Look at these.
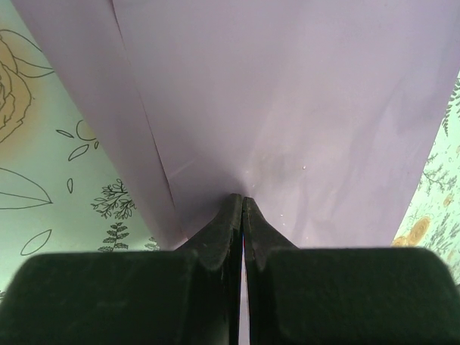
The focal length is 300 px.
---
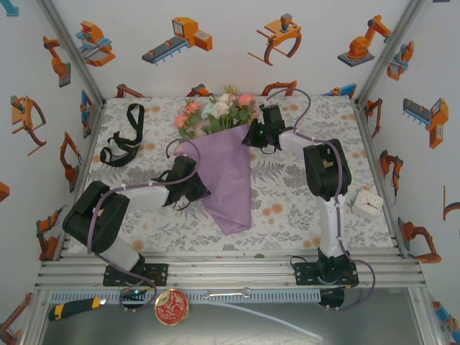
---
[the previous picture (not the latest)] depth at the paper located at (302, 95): 14.5 cm
